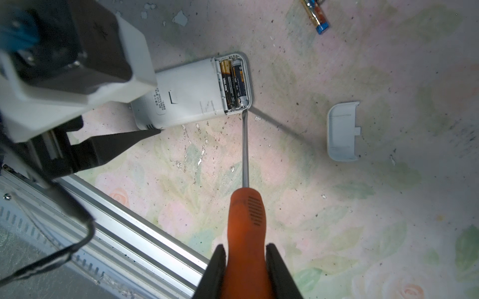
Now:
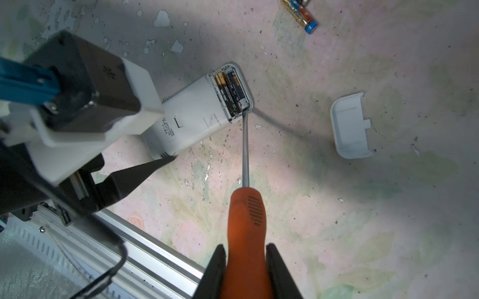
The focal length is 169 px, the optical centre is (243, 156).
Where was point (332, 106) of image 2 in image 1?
[330, 110]
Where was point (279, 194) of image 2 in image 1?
[269, 185]
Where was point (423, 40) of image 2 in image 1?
[418, 62]
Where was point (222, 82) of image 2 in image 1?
[227, 71]
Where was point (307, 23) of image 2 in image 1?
[319, 23]
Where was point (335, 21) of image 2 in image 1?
[346, 27]
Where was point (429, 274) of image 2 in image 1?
[384, 263]
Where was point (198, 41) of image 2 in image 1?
[205, 17]
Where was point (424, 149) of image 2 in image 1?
[399, 160]
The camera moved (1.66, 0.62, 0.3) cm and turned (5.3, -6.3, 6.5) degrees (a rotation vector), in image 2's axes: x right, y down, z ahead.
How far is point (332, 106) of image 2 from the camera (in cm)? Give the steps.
In image 1: (330, 110)
Lens distortion: small
With the camera's turn undone = (330, 110) rotated by (-5.3, 6.3, -6.5) degrees = (347, 113)
Disparity in x = 347 - 332 = 15 px
Pixels from centre = 347 - 243 = 104 px
Depth = (focal length * move right - pixels from centre * move ahead) / disparity = (169 * 1.66 - 104 * 0.3) / 15 = (280.54 - 31.2) / 15 = 249.34 / 15 = 16.6 cm
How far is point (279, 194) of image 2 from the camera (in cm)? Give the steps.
In image 1: (269, 185)
Lens distortion: small
With the camera's turn undone = (269, 185) rotated by (-5.3, 6.3, -6.5) degrees = (293, 198)
Disparity in x = 293 - 279 = 14 px
Pixels from centre = 293 - 243 = 50 px
Depth = (focal length * move right - pixels from centre * move ahead) / disparity = (169 * 1.66 - 50 * 0.3) / 14 = (280.54 - 15) / 14 = 265.54 / 14 = 19.0 cm
